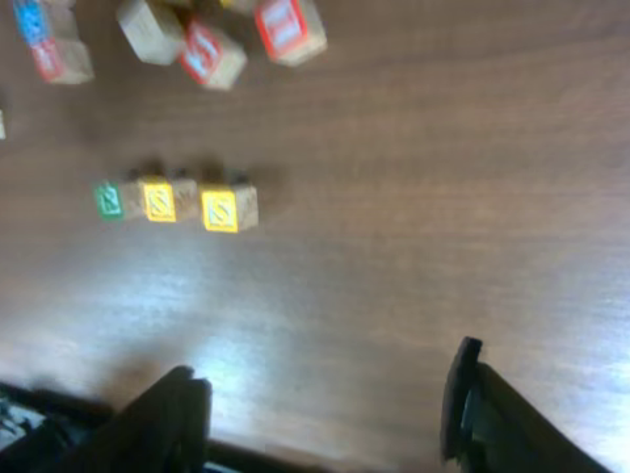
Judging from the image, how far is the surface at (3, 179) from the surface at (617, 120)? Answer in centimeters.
57.3
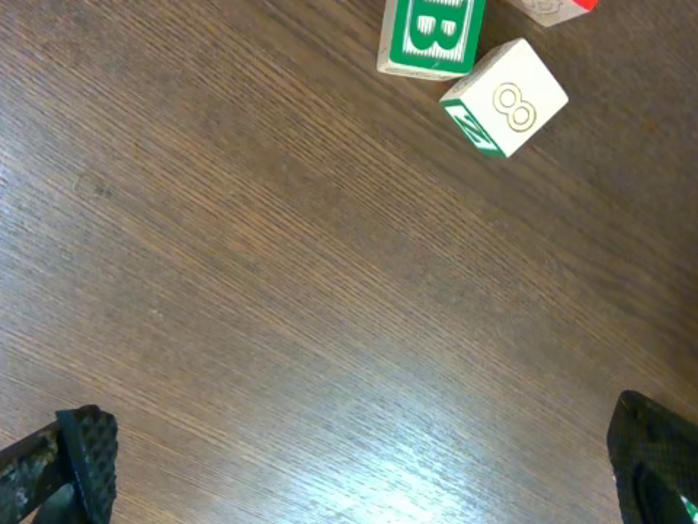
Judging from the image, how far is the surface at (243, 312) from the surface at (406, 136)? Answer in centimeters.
10.7
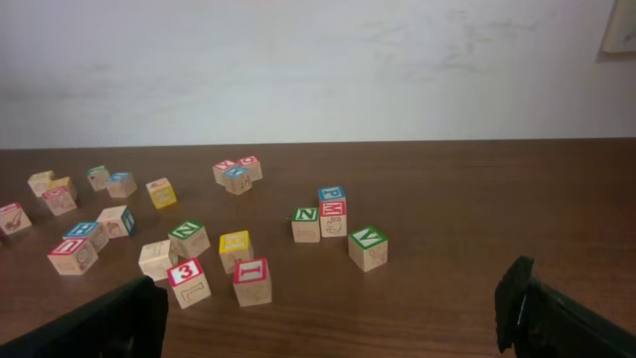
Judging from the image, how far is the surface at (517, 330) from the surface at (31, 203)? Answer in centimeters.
68.4
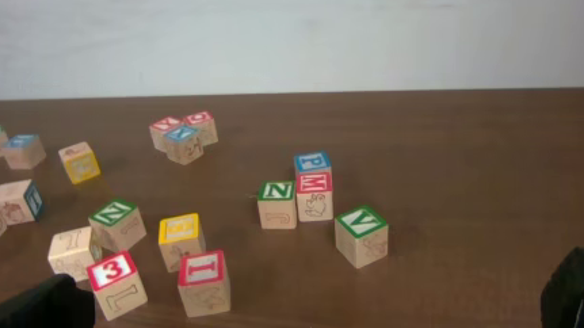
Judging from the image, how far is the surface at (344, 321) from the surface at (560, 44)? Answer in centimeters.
46.7
